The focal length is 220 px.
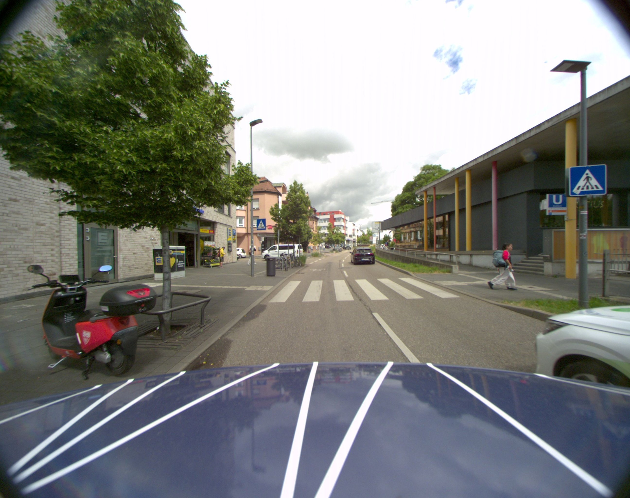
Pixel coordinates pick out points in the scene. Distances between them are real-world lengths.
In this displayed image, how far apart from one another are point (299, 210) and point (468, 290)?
1418 centimetres

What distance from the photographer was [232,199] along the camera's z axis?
17.2 feet

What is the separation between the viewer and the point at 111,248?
349 inches

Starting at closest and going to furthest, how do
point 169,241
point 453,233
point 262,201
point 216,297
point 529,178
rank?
1. point 216,297
2. point 529,178
3. point 169,241
4. point 453,233
5. point 262,201

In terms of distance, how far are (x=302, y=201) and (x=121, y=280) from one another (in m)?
12.6

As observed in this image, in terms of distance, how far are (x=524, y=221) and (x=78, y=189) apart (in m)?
16.7

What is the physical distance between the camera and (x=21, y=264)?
603 cm

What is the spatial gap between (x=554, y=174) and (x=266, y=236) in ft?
104

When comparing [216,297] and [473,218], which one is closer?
[216,297]

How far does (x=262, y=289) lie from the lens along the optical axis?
9004mm

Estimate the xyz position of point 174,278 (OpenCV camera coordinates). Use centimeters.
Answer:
(-673, 129, 1049)

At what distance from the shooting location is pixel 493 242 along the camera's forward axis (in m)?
13.7

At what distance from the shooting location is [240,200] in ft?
18.1

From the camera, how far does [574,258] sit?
9.16m

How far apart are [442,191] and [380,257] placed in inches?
347

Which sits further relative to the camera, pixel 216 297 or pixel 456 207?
pixel 456 207

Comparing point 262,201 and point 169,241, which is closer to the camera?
point 169,241

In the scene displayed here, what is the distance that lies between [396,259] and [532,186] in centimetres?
946

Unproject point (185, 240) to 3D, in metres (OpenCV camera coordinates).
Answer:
(-11.41, -0.96, 19.33)

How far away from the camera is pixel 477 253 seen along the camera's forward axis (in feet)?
49.4

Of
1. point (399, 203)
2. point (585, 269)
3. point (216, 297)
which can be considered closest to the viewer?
point (216, 297)

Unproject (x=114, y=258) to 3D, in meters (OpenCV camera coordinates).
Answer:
(-8.15, 0.26, 8.95)

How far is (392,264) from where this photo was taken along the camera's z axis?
17.5m
